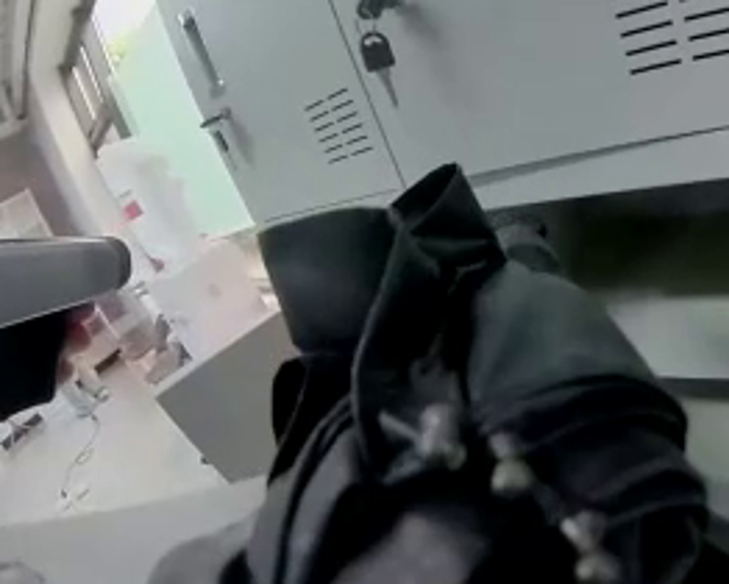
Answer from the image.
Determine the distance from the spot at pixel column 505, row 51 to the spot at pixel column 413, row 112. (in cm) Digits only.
8.8
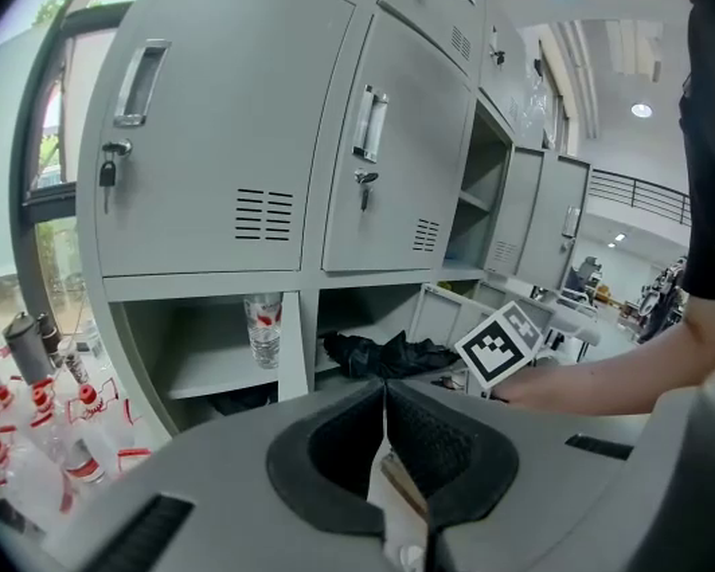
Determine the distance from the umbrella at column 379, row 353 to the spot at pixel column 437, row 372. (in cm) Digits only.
10.4
